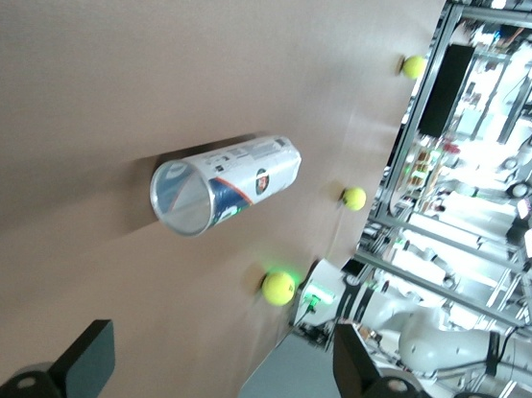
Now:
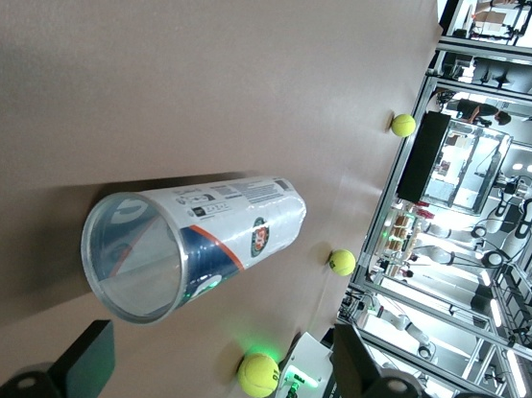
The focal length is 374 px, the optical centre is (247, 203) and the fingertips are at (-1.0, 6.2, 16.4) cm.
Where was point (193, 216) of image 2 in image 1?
[216, 171]
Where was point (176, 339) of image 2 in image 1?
[211, 255]
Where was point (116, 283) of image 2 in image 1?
[173, 214]
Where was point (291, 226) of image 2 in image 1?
[287, 172]
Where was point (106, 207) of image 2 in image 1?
[163, 169]
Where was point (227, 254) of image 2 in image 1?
[239, 194]
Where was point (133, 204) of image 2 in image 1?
[178, 166]
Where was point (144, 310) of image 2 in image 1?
[189, 229]
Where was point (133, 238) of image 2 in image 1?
[180, 186]
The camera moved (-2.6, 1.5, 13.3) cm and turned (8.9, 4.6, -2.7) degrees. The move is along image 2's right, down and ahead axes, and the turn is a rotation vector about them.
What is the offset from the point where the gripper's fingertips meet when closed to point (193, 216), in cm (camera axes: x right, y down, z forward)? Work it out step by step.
Match in image 1: (216, 171)
Lens distortion: small
Without the rotation = (216, 171) rotated by (-8.9, -4.6, 2.7) degrees = (186, 227)
Shift in y = 227 - 216 = 11 px
Pixels from centre = 227 - 203 = 24 px
Depth = (focal length × move down - pixels from centre × move ahead) / shift = (374 × 1.5 - 24 × 13.3) / 11 = (561 - 319.2) / 11 = 241.8 / 11 = 22.0 cm
Right of the camera = (x - centre x) × depth / focal length = (193 - 247) × 22.0 / 374 = -3.2 cm
Down from the camera = (y - centre y) × depth / focal length = (216 - 203) × 22.0 / 374 = 0.8 cm
Offset = (right, down, depth) - fingertips = (-3.2, 0.8, 22.0) - (-1.0, 6.2, 16.4) = (-2.2, -5.4, 5.6) cm
Is that point where the fingertips would close? no
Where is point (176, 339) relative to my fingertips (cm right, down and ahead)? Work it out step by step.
Match in image 1: (211, 255)
Lens distortion: small
Without the rotation = (211, 255) rotated by (-8.9, -4.6, 2.7) degrees = (175, 314)
Shift in y = 314 - 339 = -25 px
Pixels from centre = 314 - 203 = 111 px
Depth = (focal length × move down - pixels from centre × move ahead) / shift = (374 × 1.5 - 111 × 13.3) / (-25) = (561 - 1476.3) / (-25) = -915.3 / (-25) = 36.6 cm
Right of the camera = (x - centre x) × depth / focal length = (176 - 247) × 36.6 / 374 = -6.9 cm
Down from the camera = (y - centre y) × depth / focal length = (339 - 203) × 36.6 / 374 = 13.3 cm
Offset = (right, down, depth) - fingertips = (-6.9, 13.3, 36.6) - (-1.0, 6.2, 16.4) = (-5.9, 7.1, 20.2) cm
Is that point where the fingertips would close? no
